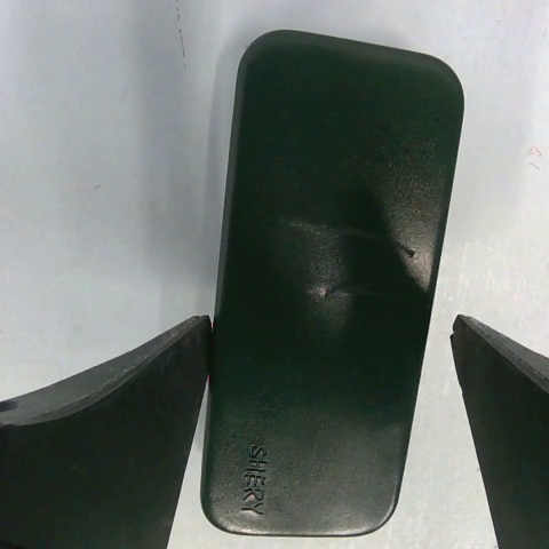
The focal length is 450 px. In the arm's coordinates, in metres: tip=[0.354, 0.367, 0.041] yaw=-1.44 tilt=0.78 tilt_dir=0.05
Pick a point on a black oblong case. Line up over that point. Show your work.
Black oblong case: at (348, 126)
Spot straight below the gripper: (331, 328)
Gap right in the image ≈ 0.005 m
Gap up in the image ≈ 0.064 m
Image right, in the arm's axes = (cos(yaw), sin(yaw)) = (cos(-1.44), sin(-1.44)) = (0.130, -0.991)
Image up, in the arm's axes = (-sin(yaw), cos(yaw)) = (0.991, 0.130)
Move = gap right × image right + gap up × image up = 0.005 × (0.130, -0.991) + 0.064 × (0.991, 0.130) = (0.064, 0.003) m
New position = tip + move = (0.354, 0.367) + (0.064, 0.003) = (0.418, 0.370) m
Length of the move = √(0.064² + 0.003²) = 0.064 m
Lined up before moving (within 0.02 m)? 0.064 ≥ 0.02, so no
